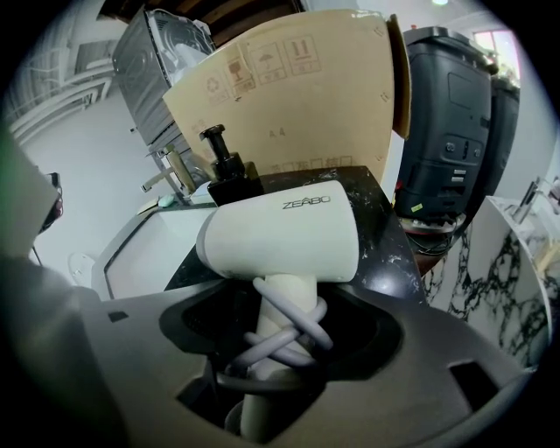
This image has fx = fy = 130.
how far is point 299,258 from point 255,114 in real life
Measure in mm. 296 millimeters
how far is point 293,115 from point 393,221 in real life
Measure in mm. 253 millimeters
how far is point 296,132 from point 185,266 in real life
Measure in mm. 317 millimeters
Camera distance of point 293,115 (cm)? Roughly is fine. 22 centimeters
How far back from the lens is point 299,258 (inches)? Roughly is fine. 3 inches
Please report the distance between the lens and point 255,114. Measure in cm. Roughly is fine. 23 centimeters
